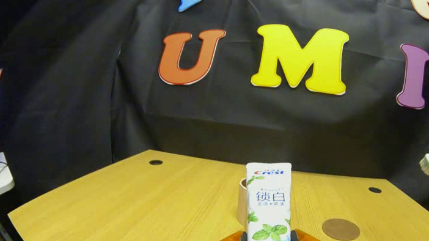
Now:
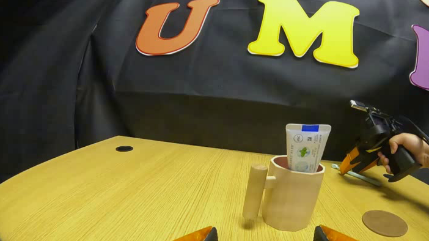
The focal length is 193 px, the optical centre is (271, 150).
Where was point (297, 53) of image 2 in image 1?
[292, 84]
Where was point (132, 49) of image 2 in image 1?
[156, 77]
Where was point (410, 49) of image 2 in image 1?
[398, 70]
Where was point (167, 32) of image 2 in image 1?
[184, 63]
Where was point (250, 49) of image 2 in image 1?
[253, 81]
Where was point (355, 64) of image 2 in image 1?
[342, 91]
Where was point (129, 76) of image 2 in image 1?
[156, 102]
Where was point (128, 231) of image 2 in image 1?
[163, 219]
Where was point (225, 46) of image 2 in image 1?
[233, 77]
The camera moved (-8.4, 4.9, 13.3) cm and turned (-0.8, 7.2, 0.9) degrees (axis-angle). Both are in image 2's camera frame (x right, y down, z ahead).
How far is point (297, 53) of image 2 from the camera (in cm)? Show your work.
Match in image 1: (292, 84)
Lens distortion: too large to triangulate
Depth by eye ≈ 46.9 cm
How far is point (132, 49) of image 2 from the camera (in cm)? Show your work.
Match in image 1: (156, 77)
Lens distortion: too large to triangulate
Depth by eye ≈ 43.7 cm
